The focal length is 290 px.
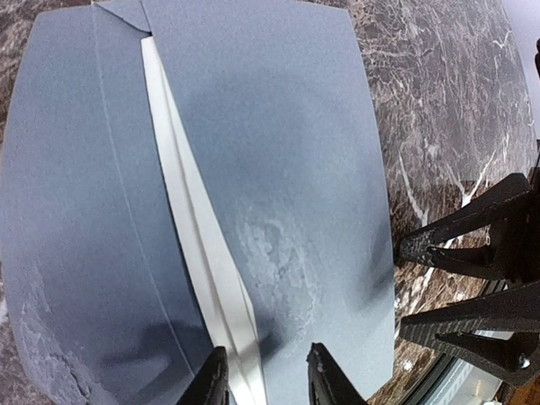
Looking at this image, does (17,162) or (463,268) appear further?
(463,268)

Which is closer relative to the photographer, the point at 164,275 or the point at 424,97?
the point at 164,275

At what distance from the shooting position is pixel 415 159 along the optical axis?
14.7 centimetres

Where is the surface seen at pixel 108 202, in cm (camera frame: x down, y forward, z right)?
(0.0, 7.6, -4.5)

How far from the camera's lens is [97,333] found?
0.076 meters

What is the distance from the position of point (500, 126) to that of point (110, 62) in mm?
348

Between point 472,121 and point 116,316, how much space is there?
0.269 m

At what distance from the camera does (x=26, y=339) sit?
6.4 centimetres

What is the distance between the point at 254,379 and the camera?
0.339 ft

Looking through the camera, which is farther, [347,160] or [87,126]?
[347,160]

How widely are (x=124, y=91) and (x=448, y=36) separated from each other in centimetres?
23.5

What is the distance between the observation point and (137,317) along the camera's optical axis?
82mm

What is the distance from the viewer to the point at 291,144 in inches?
3.99

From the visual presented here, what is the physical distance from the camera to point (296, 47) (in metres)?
0.104

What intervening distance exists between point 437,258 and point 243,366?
0.115m

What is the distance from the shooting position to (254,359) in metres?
0.103

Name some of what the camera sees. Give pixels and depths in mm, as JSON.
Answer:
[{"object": "letter", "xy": [196, 232], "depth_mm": 89}]

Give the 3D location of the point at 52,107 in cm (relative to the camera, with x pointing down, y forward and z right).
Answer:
(-2.8, 6.5, -6.1)
